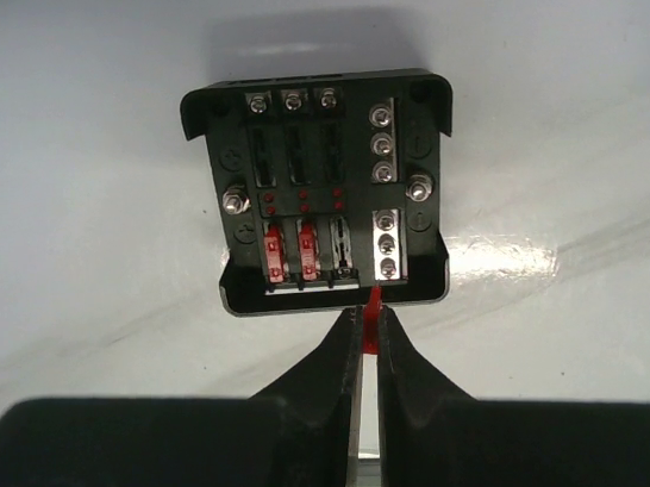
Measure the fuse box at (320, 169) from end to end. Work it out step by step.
True span: about 8.9 cm
Edge pixels: (314, 77), (329, 307)
Span in pixels = sqrt((329 - 314)^2 + (307 - 77)^2) = 230 px
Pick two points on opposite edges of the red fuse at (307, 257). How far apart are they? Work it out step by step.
True span: about 2.4 cm
Edge pixels: (306, 222), (309, 280)
Span in pixels = sqrt((309 - 306)^2 + (280 - 222)^2) = 58 px
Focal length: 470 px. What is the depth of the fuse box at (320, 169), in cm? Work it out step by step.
Distance = focal length * true span / span in pixels = 470 * 8.9 / 230 = 18.2 cm
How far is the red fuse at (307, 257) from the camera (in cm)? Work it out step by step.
Distance = focal length * true span / span in pixels = 470 * 2.4 / 58 = 19.4 cm
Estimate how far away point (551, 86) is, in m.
0.186
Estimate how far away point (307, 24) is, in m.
0.173
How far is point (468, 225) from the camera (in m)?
0.211
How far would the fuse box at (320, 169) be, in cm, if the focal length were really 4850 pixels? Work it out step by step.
Distance = focal length * true span / span in pixels = 4850 * 8.9 / 230 = 187.7 cm
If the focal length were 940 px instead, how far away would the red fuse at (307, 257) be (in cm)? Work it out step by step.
Distance = focal length * true span / span in pixels = 940 * 2.4 / 58 = 38.9 cm
